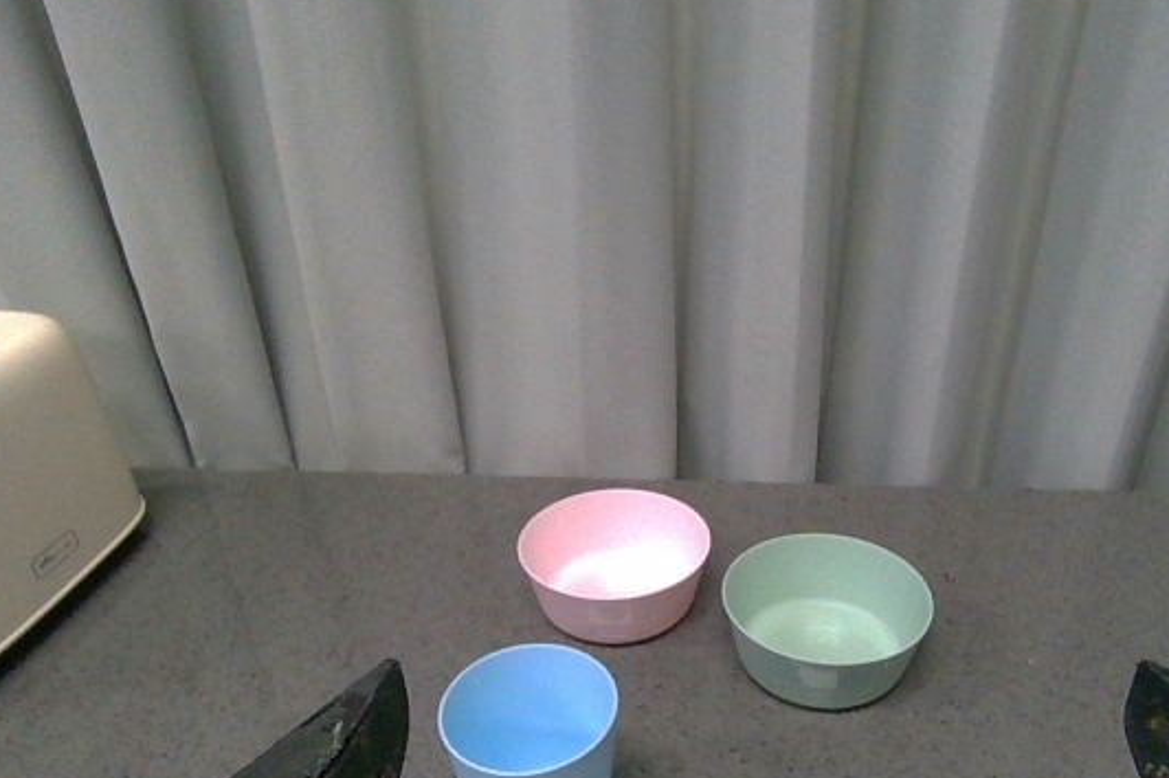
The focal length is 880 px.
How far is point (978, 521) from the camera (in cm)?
65.8
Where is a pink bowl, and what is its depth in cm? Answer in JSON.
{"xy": [611, 554], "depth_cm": 60.0}
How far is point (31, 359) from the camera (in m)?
0.526
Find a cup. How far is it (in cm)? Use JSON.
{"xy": [528, 719], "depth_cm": 41.5}
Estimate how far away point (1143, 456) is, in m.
0.718
